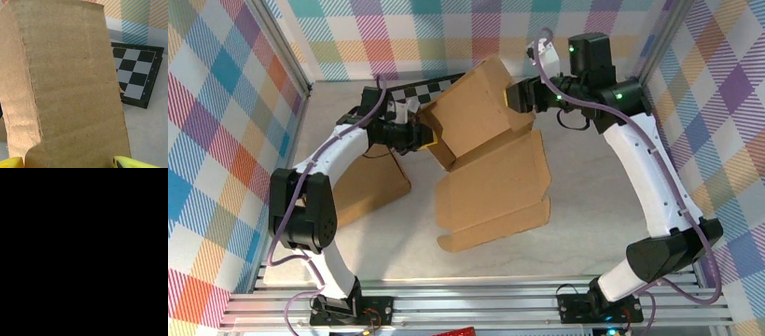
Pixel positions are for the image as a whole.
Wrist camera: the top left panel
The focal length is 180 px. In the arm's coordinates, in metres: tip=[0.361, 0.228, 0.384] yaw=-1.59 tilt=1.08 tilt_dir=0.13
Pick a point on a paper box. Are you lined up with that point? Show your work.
Paper box: pixel (62, 102)
Going straight down, the gripper lands at: (67, 166)
Error right in the picture ~ 0.004 m
Error up in the picture ~ 0.025 m
Picture right, in the arm's axes = (cos(yaw), sin(yaw)) = (cos(-1.59), sin(-1.59)) = (-0.019, -1.000)
Picture up, in the arm's axes = (-sin(yaw), cos(yaw)) = (1.000, -0.019)
Move = error right * picture right + error up * picture up = 0.004 * (-0.019, -1.000) + 0.025 * (1.000, -0.019) = (0.025, -0.004) m
Target = tip + move = (0.361, 0.228) + (0.025, -0.004) = (0.386, 0.224) m
Length of the move = sqrt(0.025**2 + (-0.004)**2) = 0.025 m
Lined up (within 0.02 m)? 0.025 >= 0.02, so no
